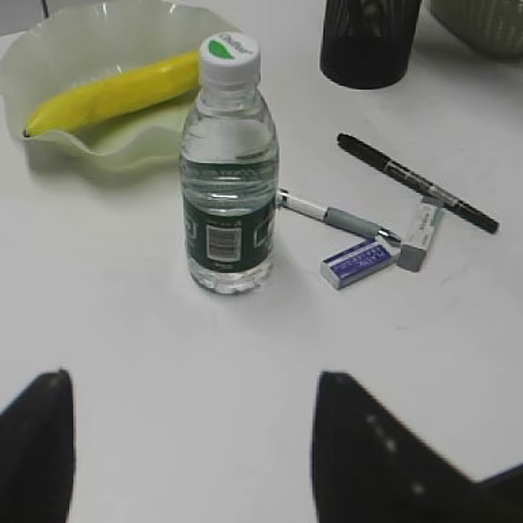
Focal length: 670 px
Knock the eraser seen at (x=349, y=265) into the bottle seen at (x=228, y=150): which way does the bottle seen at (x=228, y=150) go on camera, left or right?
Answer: left
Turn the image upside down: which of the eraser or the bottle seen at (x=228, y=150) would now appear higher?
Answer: the eraser
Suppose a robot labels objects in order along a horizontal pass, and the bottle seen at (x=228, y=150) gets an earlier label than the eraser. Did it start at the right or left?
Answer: left
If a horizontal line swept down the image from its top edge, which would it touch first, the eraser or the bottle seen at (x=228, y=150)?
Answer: the bottle
